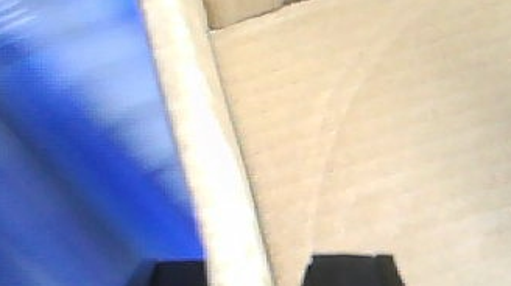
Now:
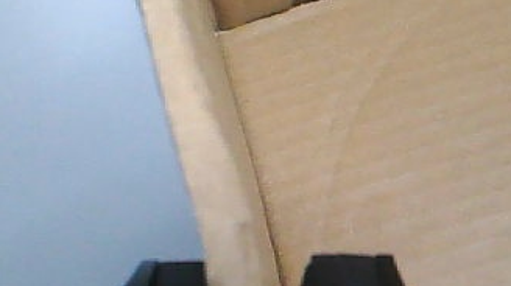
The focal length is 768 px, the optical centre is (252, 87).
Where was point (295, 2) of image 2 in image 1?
[285, 1]
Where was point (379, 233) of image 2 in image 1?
[370, 232]
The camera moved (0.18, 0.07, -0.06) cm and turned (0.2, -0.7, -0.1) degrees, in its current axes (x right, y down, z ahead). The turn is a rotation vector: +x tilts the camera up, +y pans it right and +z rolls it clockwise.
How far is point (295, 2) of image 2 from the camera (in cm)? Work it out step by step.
Same point in image 1: (285, 1)
Lens distortion: small
Corrected for the turn = (285, 1) rotated by (-0.2, 0.7, 0.1) degrees = (295, 4)
Parallax in y = 4 - 2 = 2 px, too small to triangulate
Depth ≈ 32.6 cm
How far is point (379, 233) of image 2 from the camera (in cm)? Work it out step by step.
Same point in image 1: (370, 232)
Lens distortion: small
Corrected for the turn = (370, 232) rotated by (-0.2, 0.7, 0.1) degrees = (379, 235)
Parallax in y = 235 - 233 = 2 px, too small to triangulate
Depth ≈ 28.5 cm
